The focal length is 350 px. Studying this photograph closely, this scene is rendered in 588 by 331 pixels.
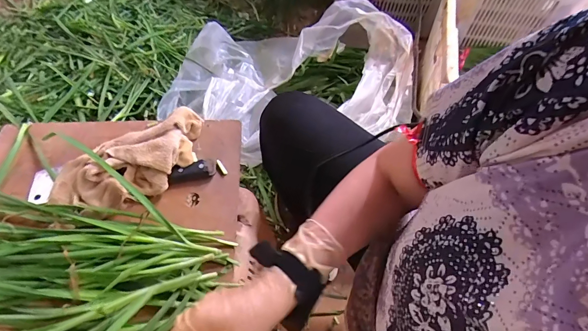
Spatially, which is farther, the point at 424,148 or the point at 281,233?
the point at 281,233

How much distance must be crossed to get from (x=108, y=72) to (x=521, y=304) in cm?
100.0

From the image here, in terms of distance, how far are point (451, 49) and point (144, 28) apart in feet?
2.841

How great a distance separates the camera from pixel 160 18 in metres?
1.150

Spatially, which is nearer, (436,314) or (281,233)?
(436,314)

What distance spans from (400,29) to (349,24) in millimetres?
128

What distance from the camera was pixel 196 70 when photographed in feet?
2.969

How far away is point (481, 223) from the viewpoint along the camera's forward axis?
0.232 m

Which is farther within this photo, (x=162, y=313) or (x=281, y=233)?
(x=281, y=233)

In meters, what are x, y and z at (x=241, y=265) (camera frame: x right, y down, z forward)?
(-0.073, 0.138, 0.481)

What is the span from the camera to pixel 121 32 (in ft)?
3.294

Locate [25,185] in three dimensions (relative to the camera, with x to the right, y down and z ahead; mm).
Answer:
(-414, 31, 533)

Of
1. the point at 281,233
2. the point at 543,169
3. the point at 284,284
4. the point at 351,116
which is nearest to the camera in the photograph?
the point at 543,169

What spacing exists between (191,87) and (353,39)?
0.464 metres

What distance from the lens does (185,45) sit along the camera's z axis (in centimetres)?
104.8

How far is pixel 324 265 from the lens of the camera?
36.9cm

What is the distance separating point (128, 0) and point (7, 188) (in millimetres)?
881

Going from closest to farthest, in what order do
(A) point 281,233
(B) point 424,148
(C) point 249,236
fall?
(B) point 424,148 < (C) point 249,236 < (A) point 281,233

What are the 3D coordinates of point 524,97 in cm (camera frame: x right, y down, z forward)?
(14.5, -4.3, 22.3)

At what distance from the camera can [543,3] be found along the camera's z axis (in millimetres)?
945

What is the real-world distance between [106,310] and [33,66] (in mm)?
859

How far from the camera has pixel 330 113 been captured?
574mm

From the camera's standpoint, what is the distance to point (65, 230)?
477 mm
